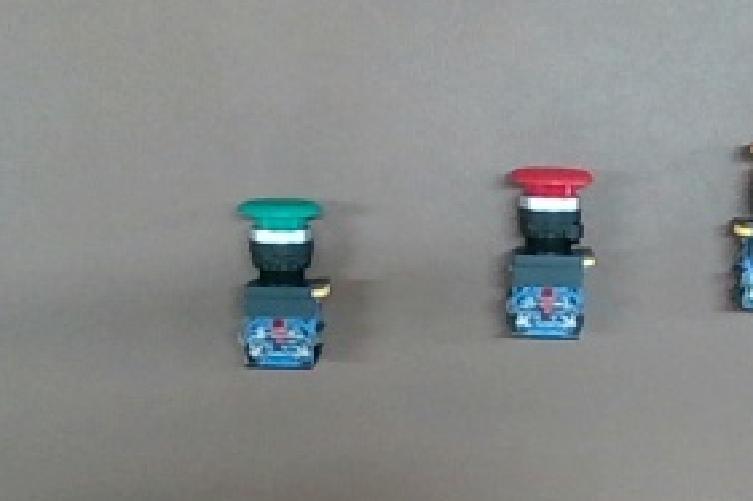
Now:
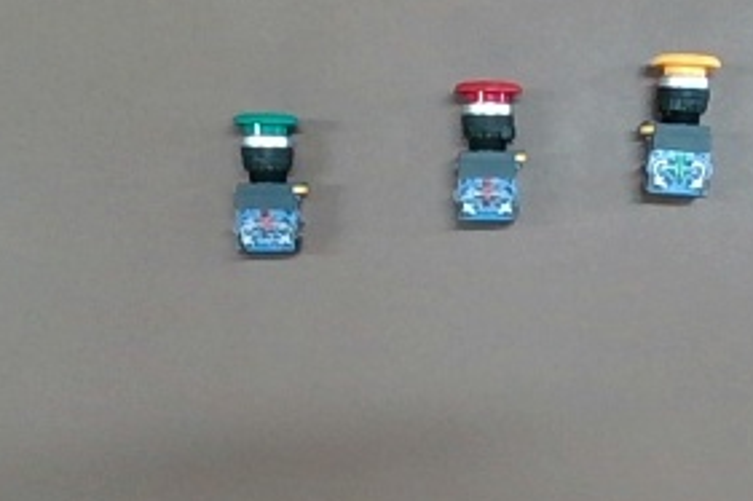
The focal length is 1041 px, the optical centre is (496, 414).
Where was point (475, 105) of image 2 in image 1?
[536, 199]
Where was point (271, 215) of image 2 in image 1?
[286, 324]
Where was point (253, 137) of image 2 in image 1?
[264, 232]
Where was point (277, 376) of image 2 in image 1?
[290, 500]
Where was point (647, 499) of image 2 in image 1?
out of view
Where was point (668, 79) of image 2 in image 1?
out of view
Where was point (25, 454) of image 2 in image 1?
out of view
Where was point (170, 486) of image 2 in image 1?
out of view
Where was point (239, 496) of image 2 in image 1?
out of view
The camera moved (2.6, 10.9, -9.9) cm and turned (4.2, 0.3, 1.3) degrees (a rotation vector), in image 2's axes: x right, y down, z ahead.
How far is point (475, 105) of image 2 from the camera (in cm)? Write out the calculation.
Same point in image 1: (536, 199)
Lens distortion: small
Without the rotation = (536, 199) rotated by (-4.2, -0.3, -1.3) degrees = (526, 277)
Shift in y = 277 - 105 = 172 px
Pixels from centre = 277 - 414 = -137 px
Depth = (focal length × move down - pixels from centre × move ahead) / shift = (1041 × 10.9 - (-137) × (-9.9)) / 172 = (11346.9 - 1356.3) / 172 = 9990.6 / 172 = 58.1 cm
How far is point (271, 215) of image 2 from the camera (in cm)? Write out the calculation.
Same point in image 1: (286, 324)
Lens distortion: small
Without the rotation = (286, 324) rotated by (-4.2, -0.3, -1.3) degrees = (280, 405)
Shift in y = 405 - 215 = 190 px
Pixels from centre = 405 - 414 = -9 px
Depth = (focal length × move down - pixels from centre × move ahead) / shift = (1041 × 10.9 - (-9) × (-9.9)) / 190 = (11346.9 - 89.1) / 190 = 11257.8 / 190 = 59.3 cm
